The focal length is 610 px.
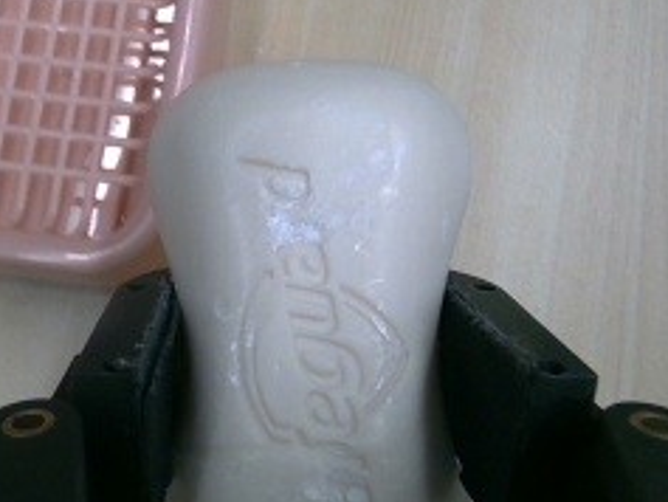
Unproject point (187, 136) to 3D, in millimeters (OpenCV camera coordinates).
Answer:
(-19, -15, 77)

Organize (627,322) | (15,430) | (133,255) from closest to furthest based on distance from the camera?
1. (15,430)
2. (133,255)
3. (627,322)

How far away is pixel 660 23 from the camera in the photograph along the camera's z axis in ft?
0.633

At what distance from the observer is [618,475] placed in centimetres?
6.4

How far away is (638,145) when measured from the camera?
18.5cm

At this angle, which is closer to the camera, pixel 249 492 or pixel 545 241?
pixel 249 492

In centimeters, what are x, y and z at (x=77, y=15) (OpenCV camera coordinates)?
(-6.9, -6.3, 15.9)

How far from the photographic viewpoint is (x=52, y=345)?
0.508 ft

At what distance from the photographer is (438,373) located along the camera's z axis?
84mm

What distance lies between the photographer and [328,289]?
0.073 metres

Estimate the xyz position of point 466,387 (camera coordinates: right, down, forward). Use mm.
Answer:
(17, 18, 81)

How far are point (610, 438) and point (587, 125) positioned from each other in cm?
13.6

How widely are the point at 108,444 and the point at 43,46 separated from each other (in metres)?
0.130

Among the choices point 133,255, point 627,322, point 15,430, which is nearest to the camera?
point 15,430

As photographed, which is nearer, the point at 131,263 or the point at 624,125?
the point at 131,263

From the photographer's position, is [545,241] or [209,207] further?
[545,241]

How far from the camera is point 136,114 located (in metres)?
0.155

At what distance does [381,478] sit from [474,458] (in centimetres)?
1.5

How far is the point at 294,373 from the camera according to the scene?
0.071 meters

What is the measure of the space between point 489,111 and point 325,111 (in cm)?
11.5

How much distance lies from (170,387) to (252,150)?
0.031 m

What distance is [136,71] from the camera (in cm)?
15.8

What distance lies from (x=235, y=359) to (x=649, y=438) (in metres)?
0.045
